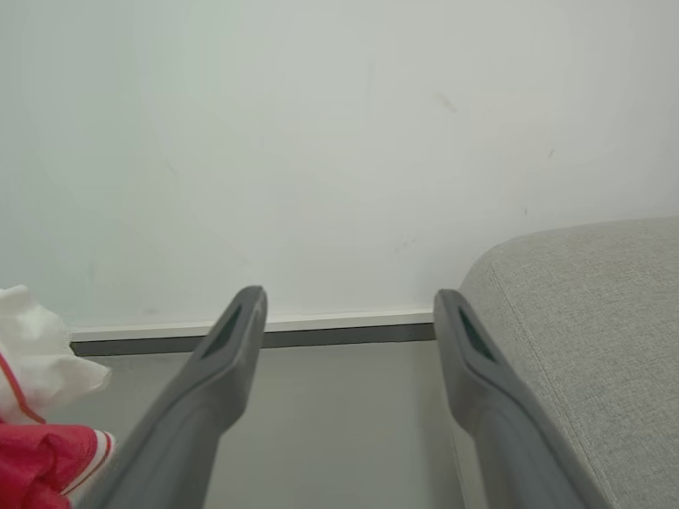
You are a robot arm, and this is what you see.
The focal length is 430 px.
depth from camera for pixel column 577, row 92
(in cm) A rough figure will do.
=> 60 cm
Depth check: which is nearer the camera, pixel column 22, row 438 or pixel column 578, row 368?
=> Pixel column 22, row 438
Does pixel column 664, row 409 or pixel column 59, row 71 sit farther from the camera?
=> Pixel column 59, row 71
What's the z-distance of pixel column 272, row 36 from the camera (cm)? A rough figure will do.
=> 60 cm
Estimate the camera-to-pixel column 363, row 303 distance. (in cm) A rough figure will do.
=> 80 cm
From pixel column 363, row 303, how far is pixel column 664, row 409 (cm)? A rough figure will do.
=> 58 cm
